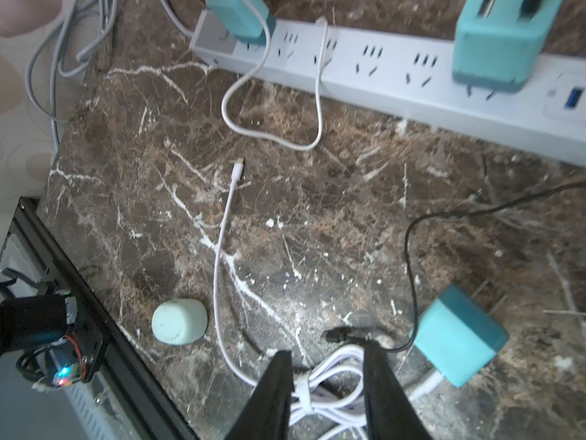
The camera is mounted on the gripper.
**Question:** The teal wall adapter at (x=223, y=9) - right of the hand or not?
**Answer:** No.

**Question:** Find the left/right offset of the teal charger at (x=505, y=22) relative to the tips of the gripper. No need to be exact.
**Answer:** 8 centimetres right.

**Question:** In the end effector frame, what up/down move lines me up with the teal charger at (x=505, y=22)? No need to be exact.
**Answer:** 11 centimetres up.

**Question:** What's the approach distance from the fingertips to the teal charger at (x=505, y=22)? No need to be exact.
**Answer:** 8 centimetres.

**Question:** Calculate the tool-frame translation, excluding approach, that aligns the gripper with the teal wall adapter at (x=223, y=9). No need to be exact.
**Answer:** 9 centimetres left, 14 centimetres up.

